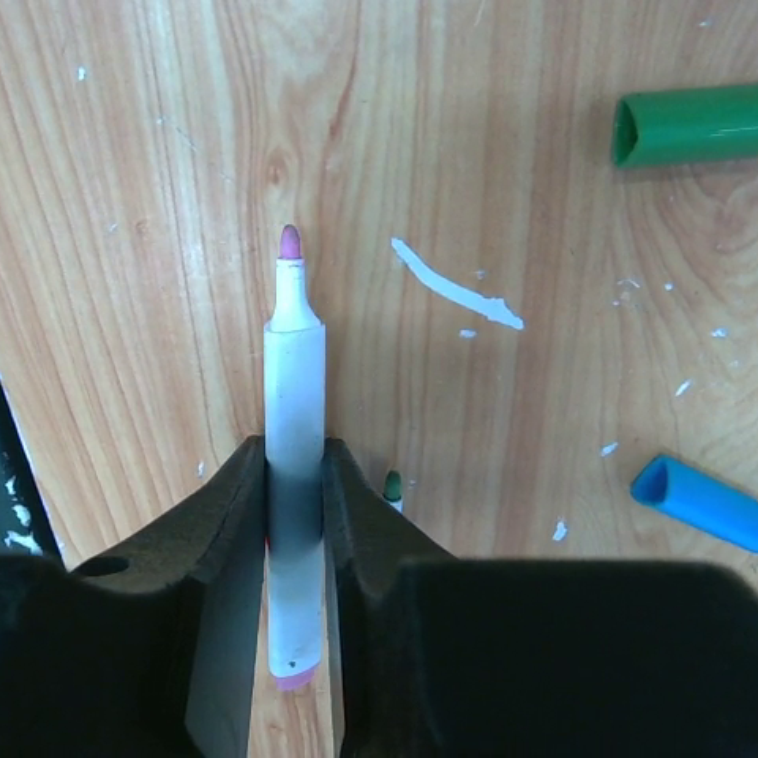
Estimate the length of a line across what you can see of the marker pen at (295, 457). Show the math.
Real span ≈ 1.2 cm
Edge pixels: (267, 457), (321, 457)
Span in the image = 321 - 267 = 54 px
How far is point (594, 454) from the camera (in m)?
0.146
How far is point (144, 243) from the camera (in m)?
0.132
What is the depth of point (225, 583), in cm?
8.8
